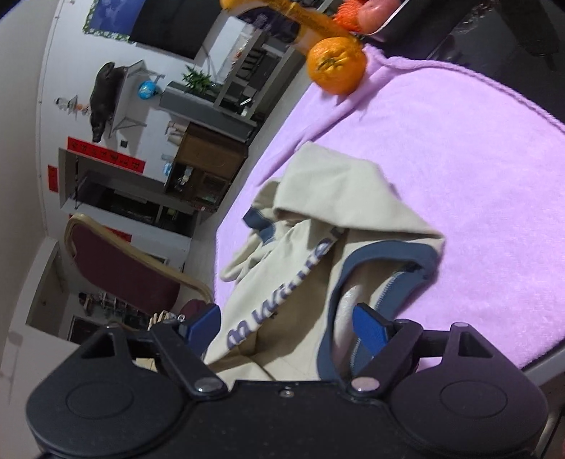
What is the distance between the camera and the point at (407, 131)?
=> 26.3 cm.
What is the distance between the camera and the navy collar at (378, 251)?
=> 21.8 cm.
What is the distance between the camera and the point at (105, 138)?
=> 245.8 cm.
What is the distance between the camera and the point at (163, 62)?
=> 201.4 cm.
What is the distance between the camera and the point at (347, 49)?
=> 31.0 cm.
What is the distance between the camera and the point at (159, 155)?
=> 275.7 cm.
